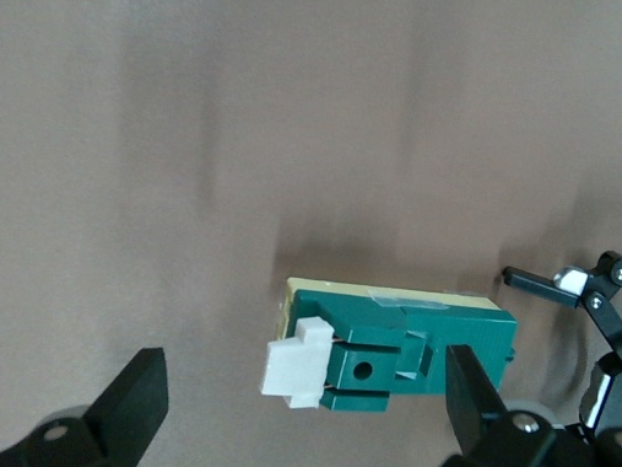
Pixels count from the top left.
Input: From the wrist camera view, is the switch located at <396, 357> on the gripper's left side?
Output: no
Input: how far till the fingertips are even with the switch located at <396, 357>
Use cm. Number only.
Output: 4.5
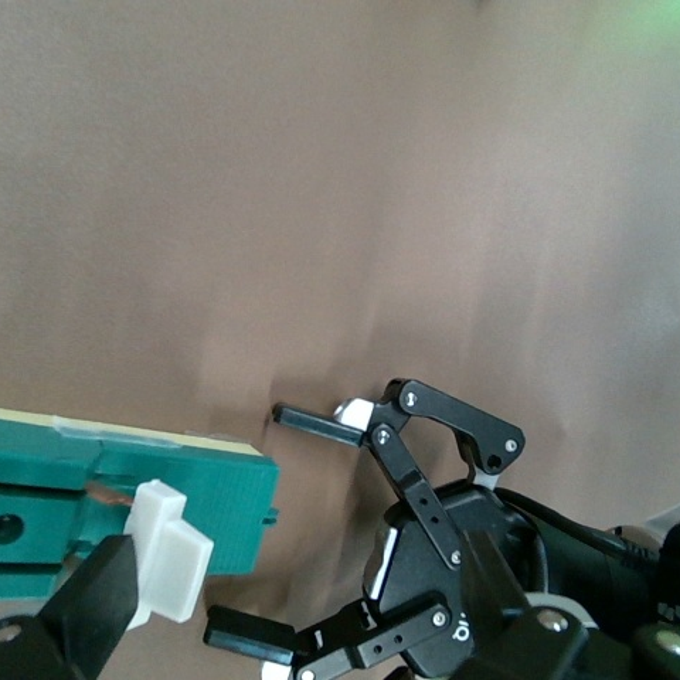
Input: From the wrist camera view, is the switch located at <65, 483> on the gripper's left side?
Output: yes
